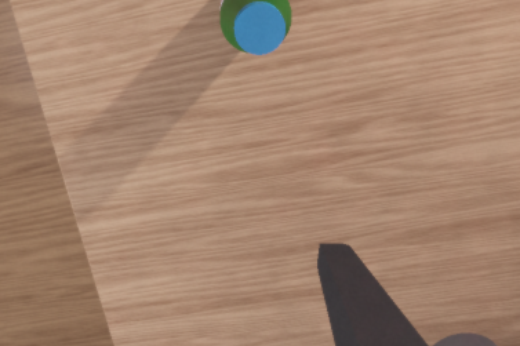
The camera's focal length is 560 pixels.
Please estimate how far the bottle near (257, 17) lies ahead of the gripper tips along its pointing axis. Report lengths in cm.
22.6 cm
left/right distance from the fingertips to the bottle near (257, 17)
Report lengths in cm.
4.9 cm to the right
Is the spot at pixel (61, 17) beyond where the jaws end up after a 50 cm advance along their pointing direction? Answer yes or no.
no
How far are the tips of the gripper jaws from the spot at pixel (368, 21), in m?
0.404 m
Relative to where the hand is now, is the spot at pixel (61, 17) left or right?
left
